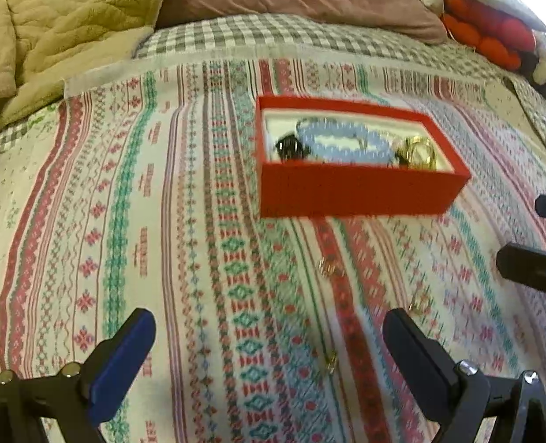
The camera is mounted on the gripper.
Please tell me the depth of the red jewelry box at 357,190 as seen from the camera.
~19.2 cm.

What's the camera-distance offset of the spot at 252,148 beyond the spot at 439,263?
~6.4 cm.

I'd like the distance from the camera to the spot at 307,264.
~18.9 cm.

What's the 3D distance the red jewelry box at 357,190 to the spot at 333,41?
~34.5 cm.

How far is the spot at 430,426 from where the picture was taken?
~12.2 cm.

How much distance separates the camera from the spot at 333,41?
~38.1 cm.

